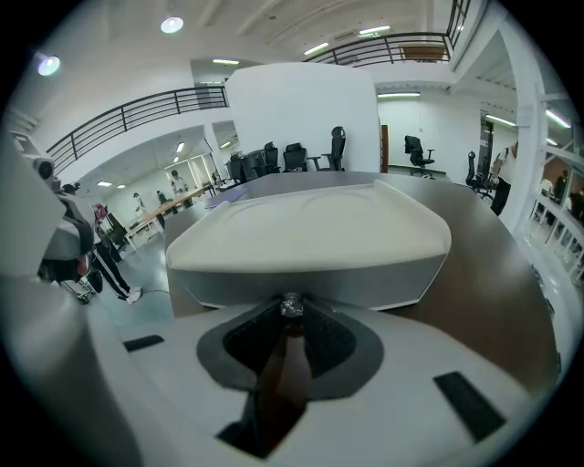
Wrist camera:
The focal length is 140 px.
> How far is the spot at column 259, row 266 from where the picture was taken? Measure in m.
Looks like 0.09 meters.
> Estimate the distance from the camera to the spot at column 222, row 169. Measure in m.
It's 3.72 meters away.
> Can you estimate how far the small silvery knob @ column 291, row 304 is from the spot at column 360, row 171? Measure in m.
Around 2.82 meters.
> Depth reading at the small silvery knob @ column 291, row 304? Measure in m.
The depth is 0.10 meters.
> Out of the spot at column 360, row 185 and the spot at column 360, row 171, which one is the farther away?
The spot at column 360, row 171 is further.
